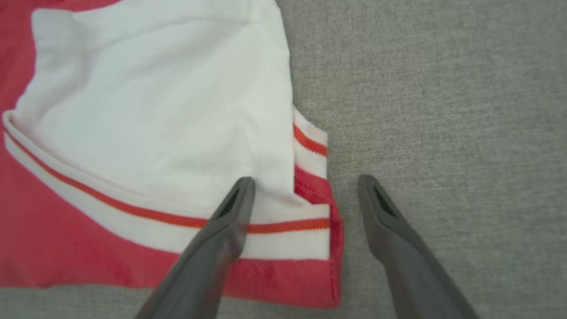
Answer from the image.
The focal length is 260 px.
I'd like the distance from the camera to the white sleeve at (159,111). Answer in cm. Answer in a sentence.
Answer:
The white sleeve at (159,111) sits 12.2 centimeters from the camera.
Judging from the image, how far is the point at (61,231) from the white sleeve at (159,111)? Answer in cm. Answer in a sentence.
Answer:
The distance from the point at (61,231) to the white sleeve at (159,111) is 7.0 centimeters.
How much is the distance from the point at (314,13) to the point at (38,308)? Answer in cm. Answer in a sentence.
Answer:
A straight line from the point at (314,13) to the point at (38,308) would be 20.3 centimeters long.
How far away from the viewer does the point at (302,23) sit? Answer in cm. Answer in a sentence.
Answer:
The distance between the lens and the point at (302,23) is 13.1 centimeters.
